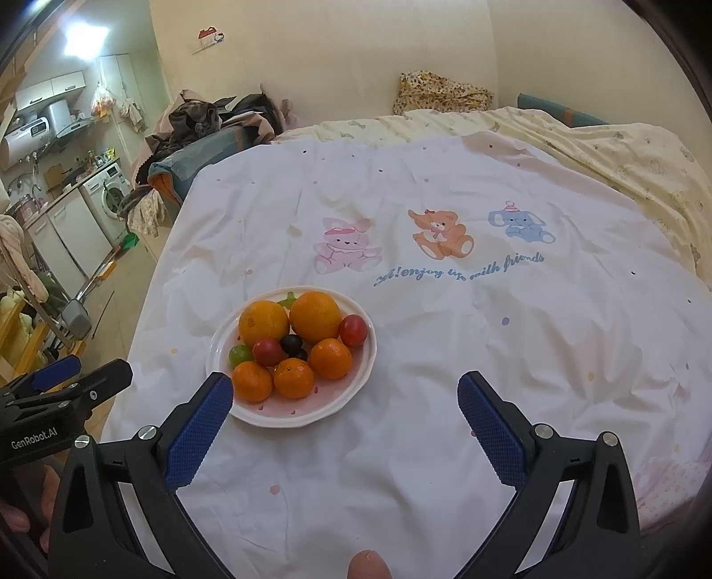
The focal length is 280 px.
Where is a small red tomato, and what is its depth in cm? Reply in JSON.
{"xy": [352, 328], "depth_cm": 29.2}
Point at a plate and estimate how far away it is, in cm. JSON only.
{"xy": [329, 397], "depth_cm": 26.4}
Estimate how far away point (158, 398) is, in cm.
26.1
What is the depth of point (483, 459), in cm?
18.4
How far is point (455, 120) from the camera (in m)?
0.917
